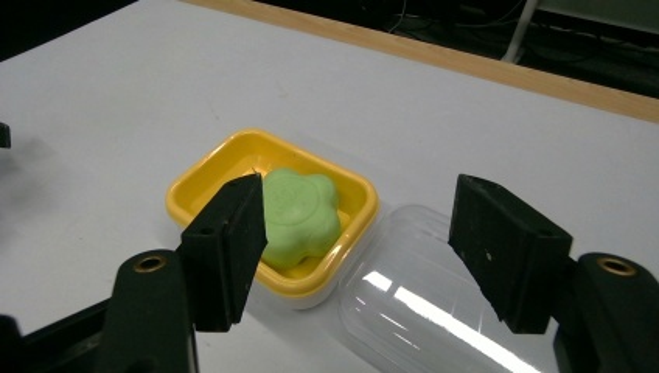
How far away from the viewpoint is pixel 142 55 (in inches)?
16.69

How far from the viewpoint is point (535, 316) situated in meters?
0.072

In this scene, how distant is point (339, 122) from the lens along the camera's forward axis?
31.8 cm

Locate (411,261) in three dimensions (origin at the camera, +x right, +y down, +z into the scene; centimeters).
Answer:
(5.4, 5.0, 22.1)

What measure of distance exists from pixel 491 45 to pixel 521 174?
157.2 centimetres

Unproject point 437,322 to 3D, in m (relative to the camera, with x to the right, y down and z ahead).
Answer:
(0.063, 0.080, 0.196)

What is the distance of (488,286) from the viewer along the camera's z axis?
0.266 feet

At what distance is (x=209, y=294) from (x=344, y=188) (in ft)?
0.547

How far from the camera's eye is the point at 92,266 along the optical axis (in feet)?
0.774

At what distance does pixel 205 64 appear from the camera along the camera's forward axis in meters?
0.400

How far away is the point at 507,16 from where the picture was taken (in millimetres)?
1559

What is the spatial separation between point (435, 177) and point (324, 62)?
199mm

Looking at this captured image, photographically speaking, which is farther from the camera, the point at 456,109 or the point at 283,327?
the point at 456,109

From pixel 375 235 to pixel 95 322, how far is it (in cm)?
18.8

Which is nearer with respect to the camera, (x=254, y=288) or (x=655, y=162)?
(x=254, y=288)

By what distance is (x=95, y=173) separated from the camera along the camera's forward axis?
0.295 m

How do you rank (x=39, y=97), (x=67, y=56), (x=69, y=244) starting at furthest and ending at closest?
(x=67, y=56) → (x=39, y=97) → (x=69, y=244)

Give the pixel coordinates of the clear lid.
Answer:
(434, 299)
